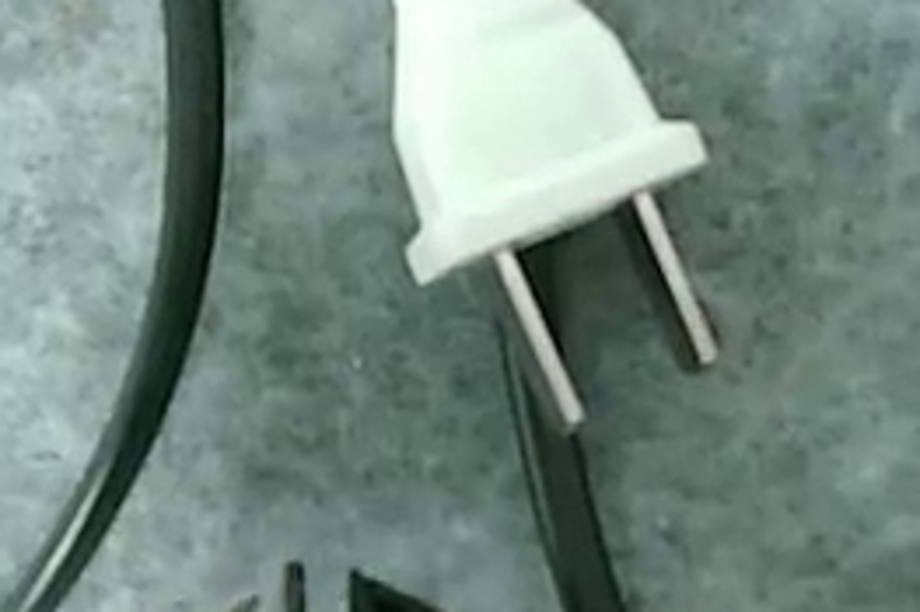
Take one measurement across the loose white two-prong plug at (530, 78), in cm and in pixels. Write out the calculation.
True size: about 1.7 cm
Endpoints: (404, 173), (603, 25)
Apparent size = sqrt((603 - 404)^2 + (173 - 25)^2) = 248 px
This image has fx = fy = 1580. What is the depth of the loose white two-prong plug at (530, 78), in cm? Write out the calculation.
Depth = focal length * true size / apparent size = 1580 * 1.7 / 248 = 10.8 cm
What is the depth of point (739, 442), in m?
0.12
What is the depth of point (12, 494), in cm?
12.5
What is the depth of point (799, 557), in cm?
11.9
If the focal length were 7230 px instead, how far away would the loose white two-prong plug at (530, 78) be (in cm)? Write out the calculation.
Depth = focal length * true size / apparent size = 7230 * 1.7 / 248 = 49.6 cm
